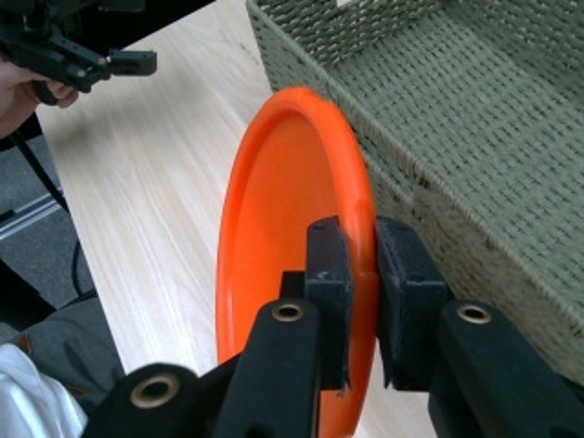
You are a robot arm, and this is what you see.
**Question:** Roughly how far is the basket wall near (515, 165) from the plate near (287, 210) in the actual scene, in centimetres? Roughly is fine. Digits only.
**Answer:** 25

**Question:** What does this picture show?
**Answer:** A black gripper is holding an orange plate-like object by its rim above a light wooden table, next to a woven basket.

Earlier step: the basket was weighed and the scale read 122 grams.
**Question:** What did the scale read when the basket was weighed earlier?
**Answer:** The scale read 122 grams.

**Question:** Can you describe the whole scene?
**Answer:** A black gripper holds a round orange object by its edge over a pale wood-grain table, with a grey-green woven basket on the right. At the upper left, a hand is holding a black device. Grey flooring and part of a person's clothing can be seen at the lower left.

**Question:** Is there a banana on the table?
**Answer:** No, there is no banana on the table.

